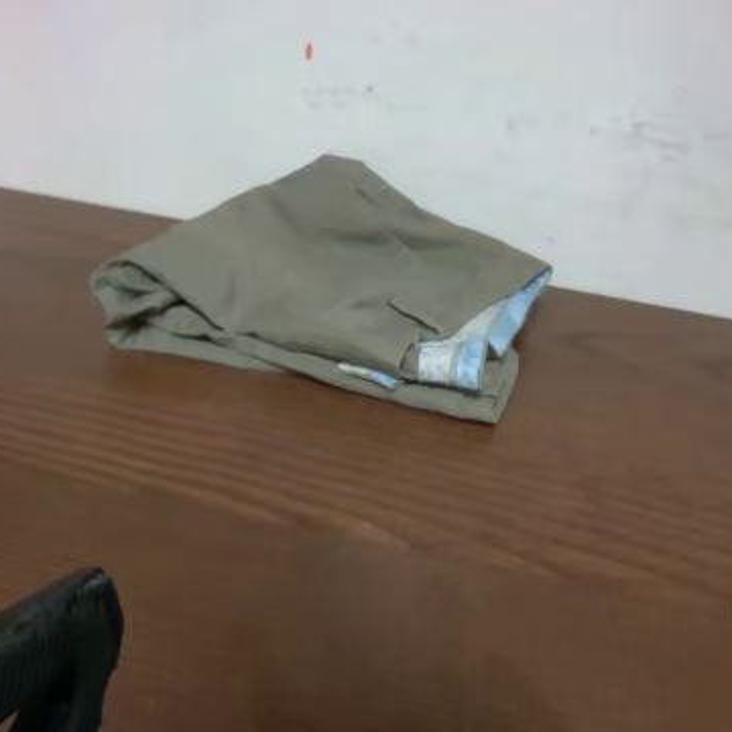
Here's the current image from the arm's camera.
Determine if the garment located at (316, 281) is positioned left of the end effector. yes
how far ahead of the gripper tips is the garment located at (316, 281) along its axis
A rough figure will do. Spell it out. fifteen inches
